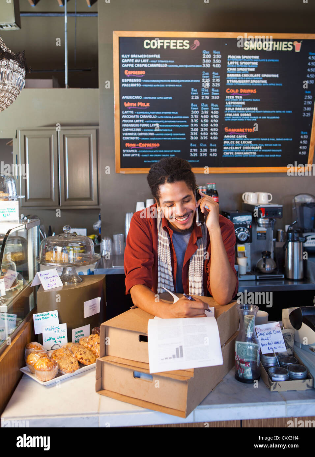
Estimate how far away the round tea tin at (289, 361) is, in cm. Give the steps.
Edges: (278, 361), (298, 361)
Physical size ≈ 6.9 cm
Size in the image = 298 − 278 = 20 px
Focal length ≈ 360 px
Depth = focal length × physical size / size in the image = 360 × 6.9 / 20 = 124.2 cm
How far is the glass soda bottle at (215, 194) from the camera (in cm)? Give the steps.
Edges: (214, 182), (215, 202)
Physical size ≈ 16.4 cm
Size in the image = √((215 − 214)² + (202 − 182)²) = 20 px
Depth = focal length × physical size / size in the image = 360 × 16.4 / 20 = 295.2 cm
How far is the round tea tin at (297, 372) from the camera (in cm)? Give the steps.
Edges: (288, 371), (307, 371)
Physical size ≈ 6.5 cm
Size in the image = 307 − 288 = 19 px
Depth = focal length × physical size / size in the image = 360 × 6.5 / 19 = 123.2 cm
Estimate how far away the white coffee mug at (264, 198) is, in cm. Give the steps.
Edges: (257, 198), (272, 198)
Physical size ≈ 13.3 cm
Size in the image = 272 − 257 = 15 px
Depth = focal length × physical size / size in the image = 360 × 13.3 / 15 = 319.2 cm
